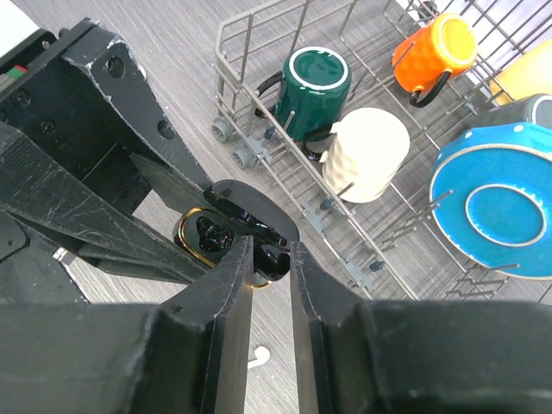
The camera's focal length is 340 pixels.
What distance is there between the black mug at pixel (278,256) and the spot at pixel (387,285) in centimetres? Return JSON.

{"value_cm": 35.0}

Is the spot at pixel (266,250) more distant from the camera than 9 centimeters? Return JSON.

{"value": true}

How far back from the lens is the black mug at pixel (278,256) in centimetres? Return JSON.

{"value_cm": 15.4}

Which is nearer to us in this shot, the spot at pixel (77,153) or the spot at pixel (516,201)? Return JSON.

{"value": "spot at pixel (77,153)"}

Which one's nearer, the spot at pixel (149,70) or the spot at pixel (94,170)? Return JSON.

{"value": "spot at pixel (94,170)"}

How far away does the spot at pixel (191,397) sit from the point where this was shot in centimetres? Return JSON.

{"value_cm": 5.1}

